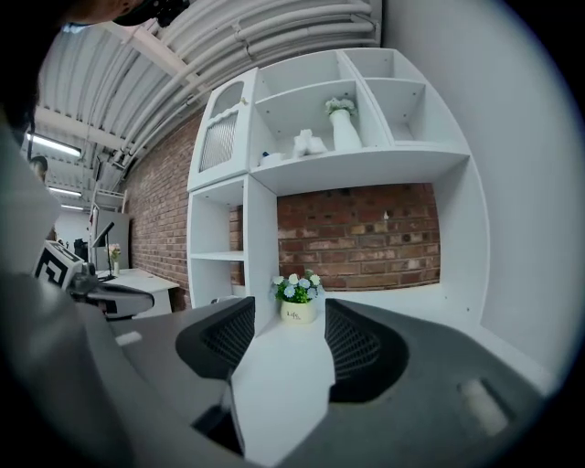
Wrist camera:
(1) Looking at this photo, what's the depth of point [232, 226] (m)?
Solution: 0.756 m
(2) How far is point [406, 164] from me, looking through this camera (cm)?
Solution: 32.2 cm
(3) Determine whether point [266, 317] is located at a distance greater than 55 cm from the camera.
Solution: No
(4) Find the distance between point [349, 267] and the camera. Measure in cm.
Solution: 57.3 cm
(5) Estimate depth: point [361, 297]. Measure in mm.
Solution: 469 mm
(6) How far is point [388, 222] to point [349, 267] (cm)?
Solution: 26.2 cm
